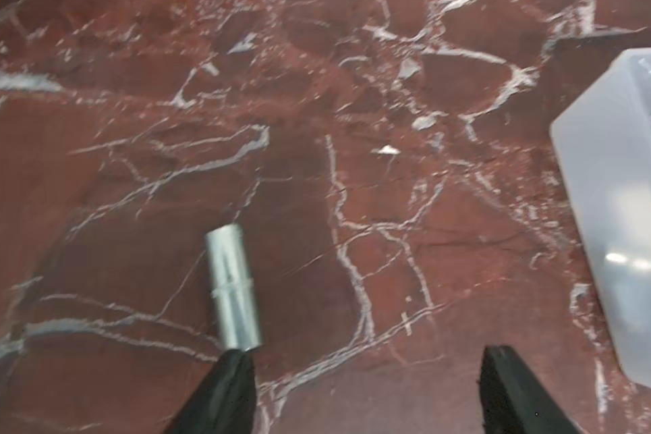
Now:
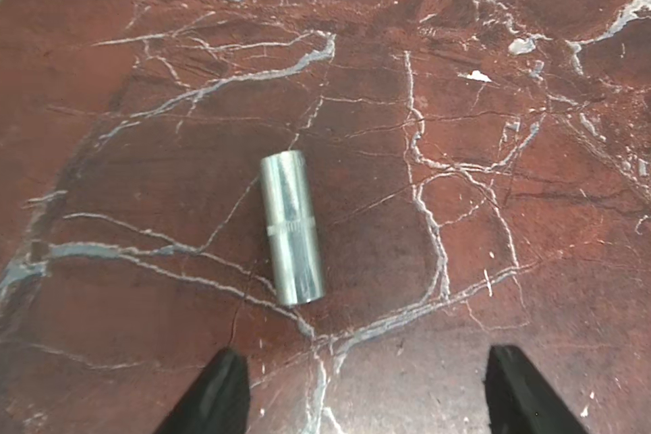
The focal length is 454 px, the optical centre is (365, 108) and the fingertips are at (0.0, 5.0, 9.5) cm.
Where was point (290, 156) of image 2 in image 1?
[229, 229]
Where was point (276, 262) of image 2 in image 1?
[220, 320]
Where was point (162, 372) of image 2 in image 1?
[122, 430]
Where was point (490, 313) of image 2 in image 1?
[410, 350]
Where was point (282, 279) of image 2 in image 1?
[225, 334]
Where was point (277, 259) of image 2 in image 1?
[221, 317]
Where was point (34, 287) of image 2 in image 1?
[12, 363]
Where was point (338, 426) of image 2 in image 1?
out of view
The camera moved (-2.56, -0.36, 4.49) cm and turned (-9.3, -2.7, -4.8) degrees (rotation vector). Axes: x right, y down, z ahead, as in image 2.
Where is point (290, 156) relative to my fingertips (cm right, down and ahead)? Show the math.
In image 1: (229, 229)
Lens distortion: small
Corrected for the turn = (229, 229) rotated by (9.3, 2.7, 4.8) degrees = (249, 141)
Shift in x = 249 − 290 = -41 px
Pixels from centre = 249 − 365 = -116 px
Depth = (focal length × move right − pixels from centre × move ahead) / shift = (454 × (-2.56) − (-116) × 4.49) / (-41) = (-1162.24 − (-520.84)) / (-41) = -641.4 / (-41) = 15.6 cm
Right of the camera ≈ -2.6 cm
Down from the camera ≈ 1.5 cm
Offset = (right, down, depth) − fingertips = (-2.6, 1.5, 15.6) − (0.0, 5.0, 9.5) = (-2.6, -3.5, 6.1) cm
Between the fingers? no
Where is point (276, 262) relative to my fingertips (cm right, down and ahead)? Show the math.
In image 1: (220, 320)
Lens distortion: small, but non-square pixels can throw off triangulation
Depth by eye ≈ 15.3 cm
Right of the camera ≈ -3.0 cm
Down from the camera ≈ 4.9 cm
Offset = (right, down, depth) − fingertips = (-3.0, 4.9, 15.3) − (0.0, 5.0, 9.5) = (-3.0, -0.1, 5.8) cm
Between the fingers? no
